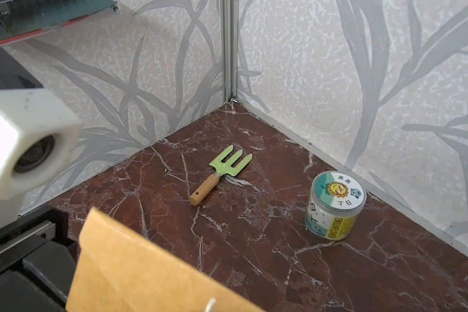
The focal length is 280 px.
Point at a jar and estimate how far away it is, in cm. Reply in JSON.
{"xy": [337, 201], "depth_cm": 46.1}
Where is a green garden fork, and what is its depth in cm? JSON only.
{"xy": [222, 165], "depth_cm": 64.5}
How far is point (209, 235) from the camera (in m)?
0.541
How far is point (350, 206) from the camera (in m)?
0.453
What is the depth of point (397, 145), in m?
0.527
